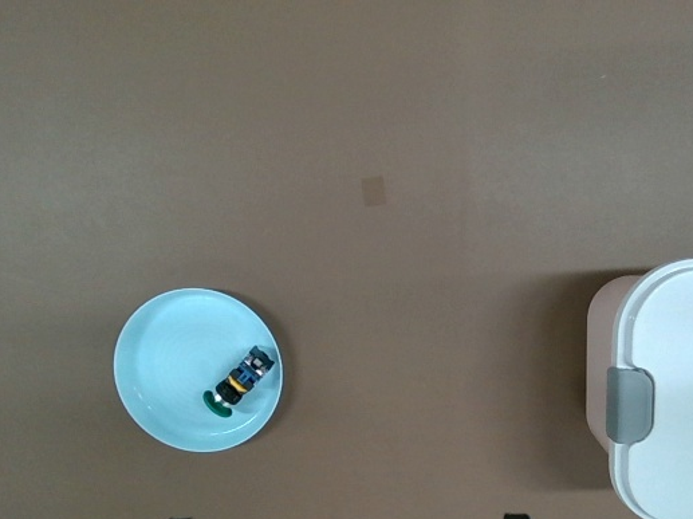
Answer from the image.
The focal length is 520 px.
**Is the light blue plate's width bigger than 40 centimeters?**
no

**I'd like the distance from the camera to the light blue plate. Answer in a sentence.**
Its depth is about 58.3 centimeters.

